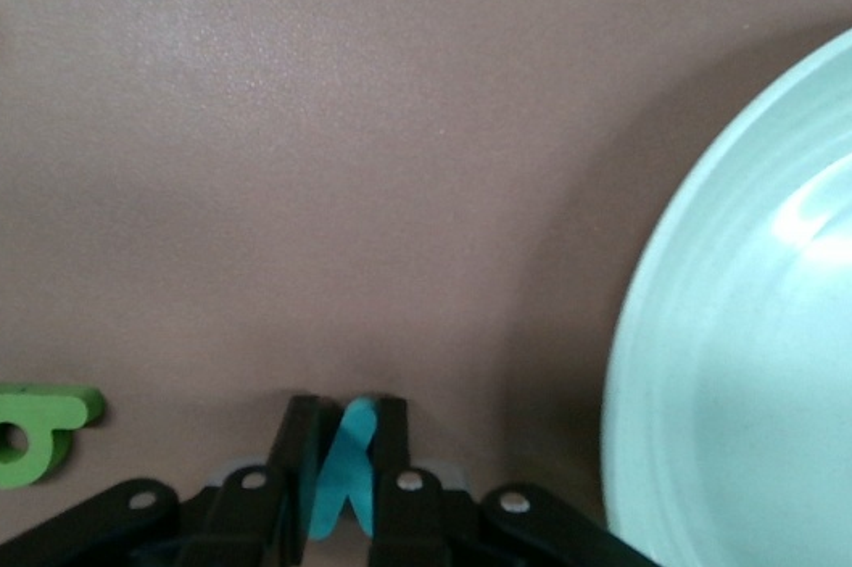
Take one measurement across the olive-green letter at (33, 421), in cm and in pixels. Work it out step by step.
Real size: about 2.4 cm
Edges: (33, 385), (33, 482)
Apparent size = 482 - 385 = 97 px
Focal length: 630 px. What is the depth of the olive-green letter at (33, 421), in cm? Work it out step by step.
Depth = focal length * real size / apparent size = 630 * 2.4 / 97 = 15.6 cm
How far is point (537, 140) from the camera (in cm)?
15.7
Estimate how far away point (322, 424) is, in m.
0.159
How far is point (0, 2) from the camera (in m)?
0.164
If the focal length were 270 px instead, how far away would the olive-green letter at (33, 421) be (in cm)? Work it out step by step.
Depth = focal length * real size / apparent size = 270 * 2.4 / 97 = 6.7 cm
